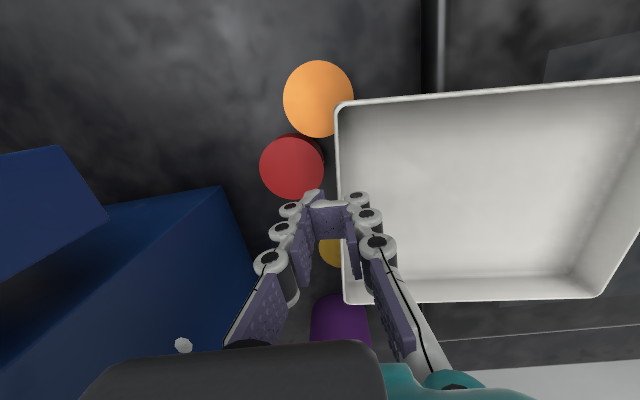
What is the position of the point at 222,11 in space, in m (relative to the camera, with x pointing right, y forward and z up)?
(-0.091, 0.211, 0.177)

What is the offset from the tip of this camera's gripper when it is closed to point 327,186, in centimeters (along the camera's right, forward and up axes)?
(0.6, 13.3, 2.5)

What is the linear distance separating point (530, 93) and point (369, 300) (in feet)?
0.84

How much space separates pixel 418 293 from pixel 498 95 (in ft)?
0.72

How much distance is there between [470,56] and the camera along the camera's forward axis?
190mm

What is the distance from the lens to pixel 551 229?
0.834 feet

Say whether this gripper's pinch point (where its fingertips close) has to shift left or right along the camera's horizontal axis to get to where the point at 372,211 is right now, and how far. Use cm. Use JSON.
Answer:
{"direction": "right", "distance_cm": 2.3}

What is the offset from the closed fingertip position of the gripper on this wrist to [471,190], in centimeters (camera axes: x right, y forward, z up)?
(15.7, 8.8, 1.8)

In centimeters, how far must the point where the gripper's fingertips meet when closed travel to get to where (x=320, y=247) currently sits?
16.1

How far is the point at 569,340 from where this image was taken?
1.272 ft

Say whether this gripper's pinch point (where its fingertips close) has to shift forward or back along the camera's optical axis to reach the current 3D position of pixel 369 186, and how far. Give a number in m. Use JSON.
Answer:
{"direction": "forward", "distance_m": 0.090}

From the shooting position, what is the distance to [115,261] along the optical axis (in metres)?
0.16

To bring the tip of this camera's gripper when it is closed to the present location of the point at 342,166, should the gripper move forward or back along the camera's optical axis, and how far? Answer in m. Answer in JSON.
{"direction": "forward", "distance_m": 0.081}

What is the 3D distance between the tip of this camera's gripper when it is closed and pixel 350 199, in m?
0.03

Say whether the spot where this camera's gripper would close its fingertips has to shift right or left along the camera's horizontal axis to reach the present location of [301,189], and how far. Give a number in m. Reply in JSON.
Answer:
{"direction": "left", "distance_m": 0.024}

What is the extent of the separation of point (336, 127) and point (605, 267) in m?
0.32

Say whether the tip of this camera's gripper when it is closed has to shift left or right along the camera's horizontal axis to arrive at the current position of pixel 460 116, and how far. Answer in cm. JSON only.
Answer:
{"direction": "right", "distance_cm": 12.6}

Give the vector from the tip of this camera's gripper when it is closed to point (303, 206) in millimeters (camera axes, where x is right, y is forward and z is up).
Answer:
(-14, -8, 4)

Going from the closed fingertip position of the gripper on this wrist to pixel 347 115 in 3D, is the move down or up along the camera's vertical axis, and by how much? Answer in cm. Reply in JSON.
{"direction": "up", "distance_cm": 8.7}

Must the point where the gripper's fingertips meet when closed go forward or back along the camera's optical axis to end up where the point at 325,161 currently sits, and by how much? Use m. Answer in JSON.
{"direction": "forward", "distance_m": 0.119}
